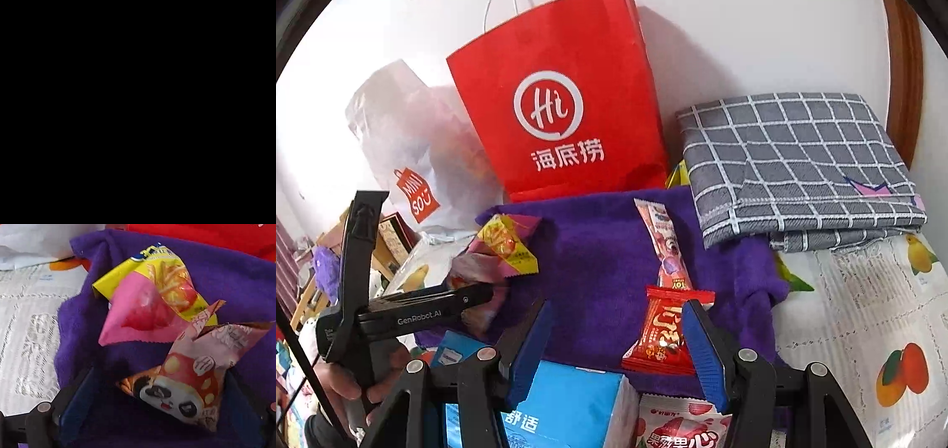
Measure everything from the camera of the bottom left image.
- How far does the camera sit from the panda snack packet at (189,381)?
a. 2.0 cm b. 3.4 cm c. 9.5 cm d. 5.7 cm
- c. 9.5 cm
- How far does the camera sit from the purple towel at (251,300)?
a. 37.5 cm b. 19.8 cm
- b. 19.8 cm
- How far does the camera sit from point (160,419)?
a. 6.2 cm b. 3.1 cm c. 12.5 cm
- c. 12.5 cm
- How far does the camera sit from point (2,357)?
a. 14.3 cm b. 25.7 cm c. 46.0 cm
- a. 14.3 cm
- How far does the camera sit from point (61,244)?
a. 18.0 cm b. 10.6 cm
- a. 18.0 cm
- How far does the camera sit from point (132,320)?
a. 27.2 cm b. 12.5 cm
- b. 12.5 cm
